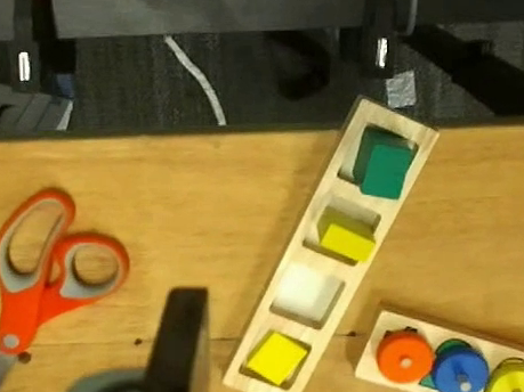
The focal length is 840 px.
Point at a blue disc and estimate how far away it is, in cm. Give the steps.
Position in the image: (460, 370)
Edges: (434, 380), (486, 365)
Size in pixels = sqrt((486 - 434)**2 + (380 - 365)**2) = 54 px
Real size ~ 3.6 cm
Distance = focal length * real size / size in pixels = 840 * 3.6 / 54 = 56.0 cm
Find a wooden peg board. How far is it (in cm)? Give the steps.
Position in the image: (338, 194)
Edges: (290, 238), (364, 274)
Size in pixels = sqrt((364 - 290)**2 + (274 - 238)**2) = 82 px
Real size ~ 5.5 cm
Distance = focal length * real size / size in pixels = 840 * 5.5 / 82 = 56.3 cm
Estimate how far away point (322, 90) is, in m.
1.23
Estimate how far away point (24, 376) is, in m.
0.58
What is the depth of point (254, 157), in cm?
52.3
